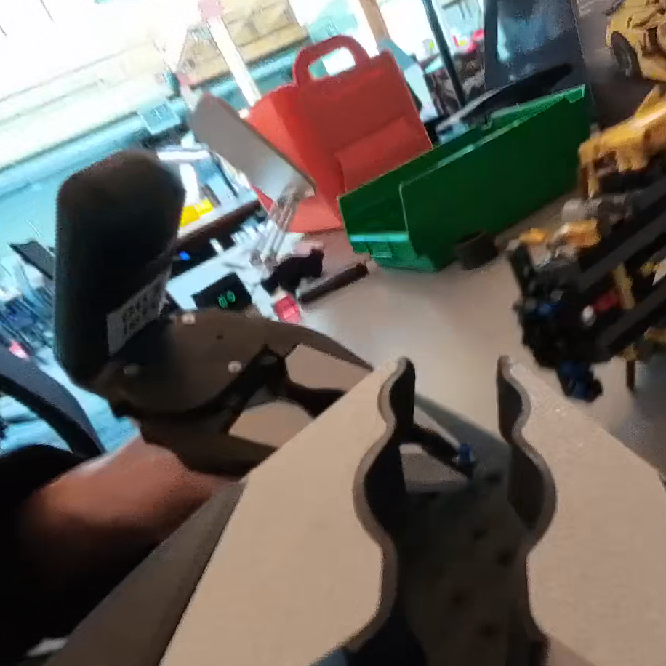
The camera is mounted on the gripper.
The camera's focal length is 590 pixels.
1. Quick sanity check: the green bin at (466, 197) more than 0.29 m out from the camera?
yes
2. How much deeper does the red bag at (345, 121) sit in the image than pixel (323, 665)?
around 1.182 m
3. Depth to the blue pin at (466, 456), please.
around 0.251 m
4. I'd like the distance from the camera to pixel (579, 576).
around 0.068 m
